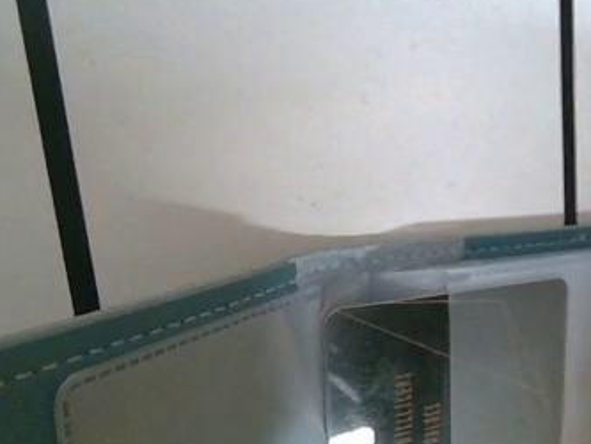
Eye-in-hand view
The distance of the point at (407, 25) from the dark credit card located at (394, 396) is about 7 cm.
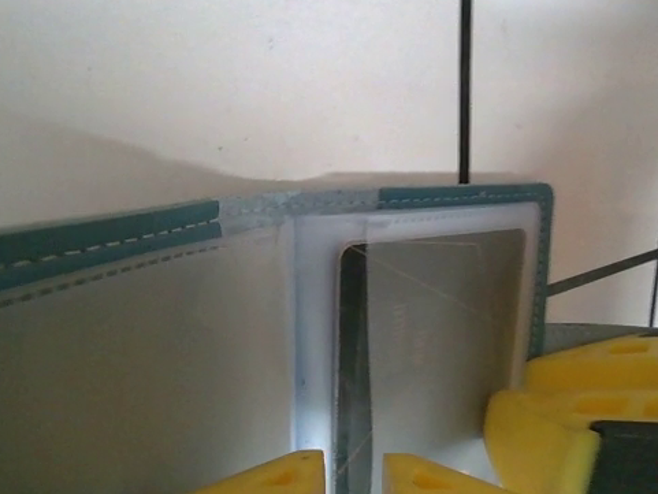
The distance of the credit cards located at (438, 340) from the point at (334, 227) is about 4 cm.
